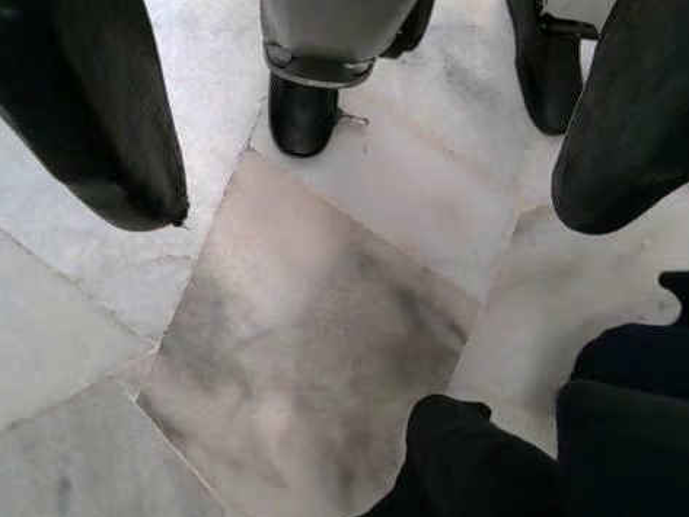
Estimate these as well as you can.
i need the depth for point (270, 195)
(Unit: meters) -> 0.597 m
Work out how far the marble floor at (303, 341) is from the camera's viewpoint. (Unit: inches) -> 23.9 in
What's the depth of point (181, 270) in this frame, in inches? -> 23.2 in
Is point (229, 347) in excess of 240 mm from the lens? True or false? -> true
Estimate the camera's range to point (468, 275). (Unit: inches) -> 24.6 in
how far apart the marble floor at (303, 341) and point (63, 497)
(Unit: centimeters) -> 28.6 cm
